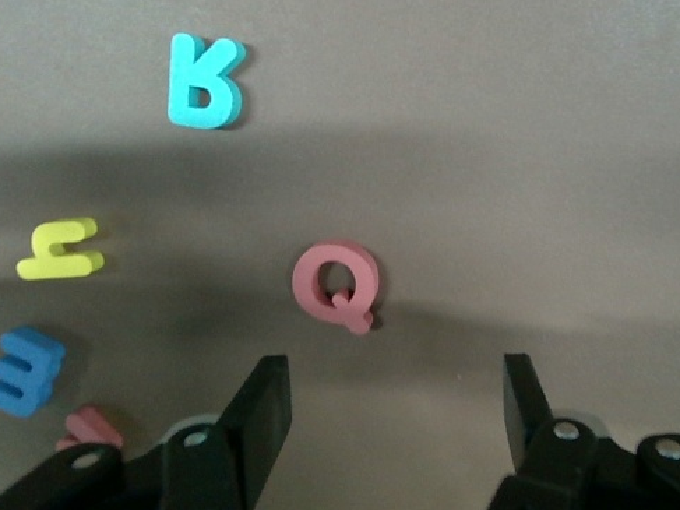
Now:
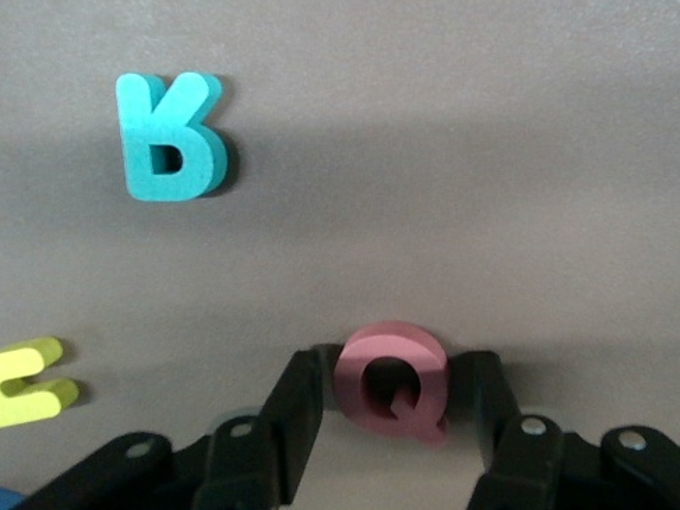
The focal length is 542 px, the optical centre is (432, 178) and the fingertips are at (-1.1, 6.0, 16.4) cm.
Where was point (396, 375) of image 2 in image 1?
[339, 276]
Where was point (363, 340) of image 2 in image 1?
[319, 247]
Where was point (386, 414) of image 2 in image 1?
[327, 303]
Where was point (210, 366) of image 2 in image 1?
[205, 256]
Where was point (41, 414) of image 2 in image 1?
[75, 273]
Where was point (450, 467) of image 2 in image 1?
[370, 347]
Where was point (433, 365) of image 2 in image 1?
[368, 273]
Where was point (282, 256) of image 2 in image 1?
[271, 182]
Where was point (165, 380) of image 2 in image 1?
[171, 262]
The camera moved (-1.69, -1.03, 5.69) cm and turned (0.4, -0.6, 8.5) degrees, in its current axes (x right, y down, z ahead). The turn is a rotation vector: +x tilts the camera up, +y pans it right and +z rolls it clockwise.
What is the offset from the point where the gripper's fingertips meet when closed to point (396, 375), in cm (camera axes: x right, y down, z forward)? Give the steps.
In image 1: (339, 276)
Lens distortion: small
Corrected for the turn = (339, 276) rotated by (-0.4, 0.6, -8.5) degrees = (360, 292)
Shift in y = 292 - 375 = -83 px
Pixels from centre = 292 - 178 = 114 px
Depth = (focal length * move down - pixels from centre * move ahead) / shift = (542 * (-1.03) - 114 * 5.69) / (-83) = (-558.26 - 648.66) / (-83) = -1206.92 / (-83) = 14.5 cm
Right of the camera = (x - centre x) * depth / focal length = (396 - 432) * 14.5 / 542 = -1.0 cm
Down from the camera = (y - centre y) * depth / focal length = (375 - 178) * 14.5 / 542 = 5.3 cm
From the fingertips = (right, down, depth) - fingertips = (-1.0, 5.3, 14.5) - (-1.1, 6.0, 16.4) = (0.1, -0.7, -1.9) cm
Between the fingers? yes
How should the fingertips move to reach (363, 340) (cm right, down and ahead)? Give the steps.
In image 1: (319, 247)
Lens distortion: small
Corrected for the turn = (319, 247) rotated by (-0.4, 0.6, -8.5) degrees = (336, 266)
Shift in y = 266 - 340 = -74 px
Pixels from centre = 266 - 178 = 88 px
Depth = (focal length * move down - pixels from centre * move ahead) / shift = (542 * (-1.03) - 88 * 5.69) / (-74) = (-558.26 - 500.72) / (-74) = -1058.98 / (-74) = 14.3 cm
Right of the camera = (x - centre x) * depth / focal length = (363 - 432) * 14.3 / 542 = -1.8 cm
Down from the camera = (y - centre y) * depth / focal length = (340 - 178) * 14.3 / 542 = 4.3 cm
From the fingertips = (right, down, depth) - fingertips = (-1.8, 4.3, 14.3) - (-1.1, 6.0, 16.4) = (-0.7, -1.7, -2.1) cm
Between the fingers? no
